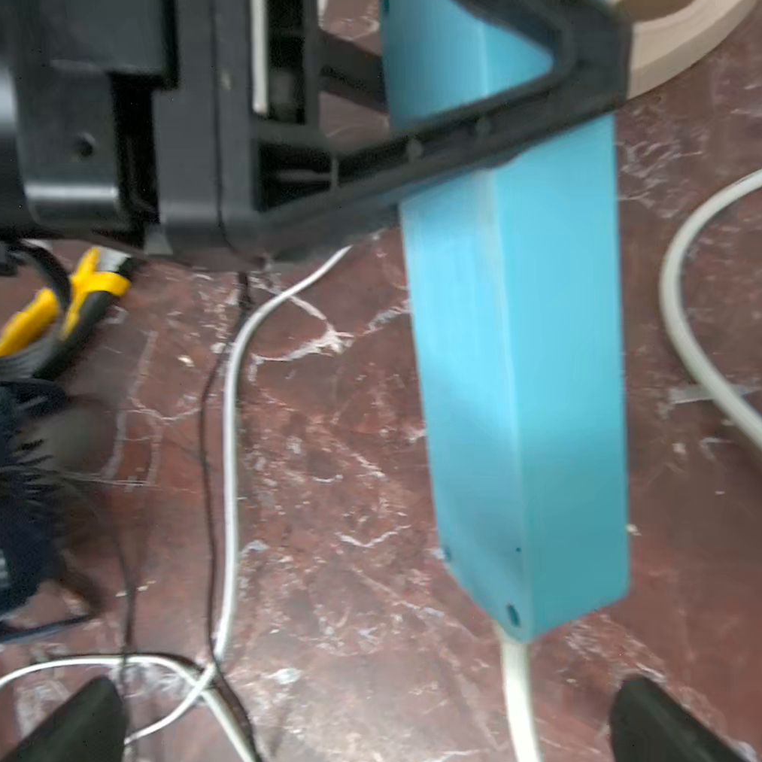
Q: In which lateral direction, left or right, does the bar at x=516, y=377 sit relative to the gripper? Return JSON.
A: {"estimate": "right"}
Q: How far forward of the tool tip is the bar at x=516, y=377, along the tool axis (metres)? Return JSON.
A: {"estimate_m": 0.038}
